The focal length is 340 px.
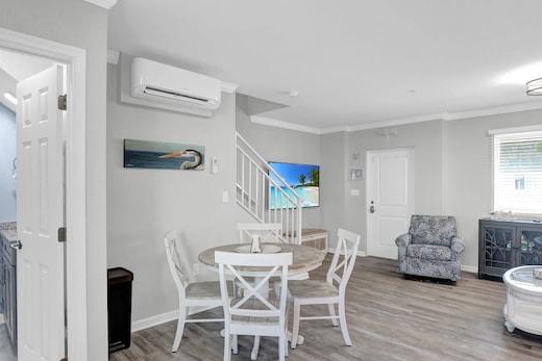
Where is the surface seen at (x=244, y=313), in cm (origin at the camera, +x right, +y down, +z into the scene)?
(-18, 89, 223)

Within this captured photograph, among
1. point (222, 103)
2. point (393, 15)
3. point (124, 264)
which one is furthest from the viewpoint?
point (222, 103)

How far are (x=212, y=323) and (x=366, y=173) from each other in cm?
425

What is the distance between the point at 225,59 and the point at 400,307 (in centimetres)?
325

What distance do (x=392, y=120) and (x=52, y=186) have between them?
5464 millimetres

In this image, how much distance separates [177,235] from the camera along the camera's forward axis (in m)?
3.35

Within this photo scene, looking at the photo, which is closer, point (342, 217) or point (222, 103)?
point (222, 103)

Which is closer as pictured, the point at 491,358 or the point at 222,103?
the point at 491,358

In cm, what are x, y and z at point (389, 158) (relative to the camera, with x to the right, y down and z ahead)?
(217, -40, 629)

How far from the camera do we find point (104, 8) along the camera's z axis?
6.84ft

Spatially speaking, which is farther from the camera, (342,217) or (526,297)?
(342,217)

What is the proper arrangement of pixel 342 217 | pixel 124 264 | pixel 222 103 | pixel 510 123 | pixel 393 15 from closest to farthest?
1. pixel 393 15
2. pixel 124 264
3. pixel 222 103
4. pixel 510 123
5. pixel 342 217

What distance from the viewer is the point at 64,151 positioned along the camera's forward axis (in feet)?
6.38

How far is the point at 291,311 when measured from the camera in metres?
3.55

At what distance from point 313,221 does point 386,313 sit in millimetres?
3215

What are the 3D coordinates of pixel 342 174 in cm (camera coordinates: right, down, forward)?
(139, -12, 667)

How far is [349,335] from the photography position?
303 centimetres

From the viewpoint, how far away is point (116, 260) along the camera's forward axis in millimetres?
2963

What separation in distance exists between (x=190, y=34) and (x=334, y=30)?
3.75 feet

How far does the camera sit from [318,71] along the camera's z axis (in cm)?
359

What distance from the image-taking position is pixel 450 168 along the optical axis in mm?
5632

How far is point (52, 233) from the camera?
1.98 meters

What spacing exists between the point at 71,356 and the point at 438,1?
3189 millimetres
